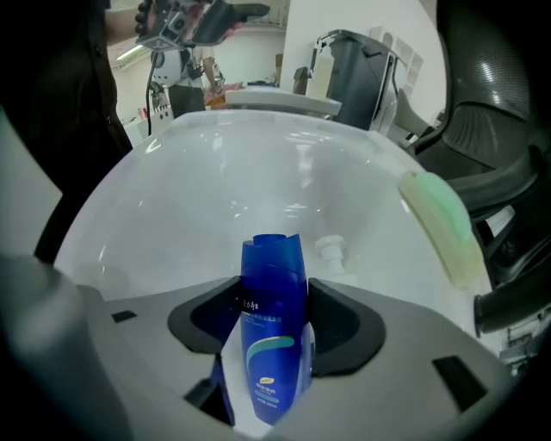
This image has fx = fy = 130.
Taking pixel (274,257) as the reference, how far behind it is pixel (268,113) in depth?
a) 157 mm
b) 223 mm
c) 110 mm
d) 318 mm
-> c)
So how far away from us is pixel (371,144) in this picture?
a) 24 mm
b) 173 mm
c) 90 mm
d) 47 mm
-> b)
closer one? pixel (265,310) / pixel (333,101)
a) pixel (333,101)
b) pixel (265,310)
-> b)
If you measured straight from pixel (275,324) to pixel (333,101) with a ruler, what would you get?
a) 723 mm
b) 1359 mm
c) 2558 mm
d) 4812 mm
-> a)
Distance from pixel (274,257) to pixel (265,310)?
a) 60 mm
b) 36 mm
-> b)
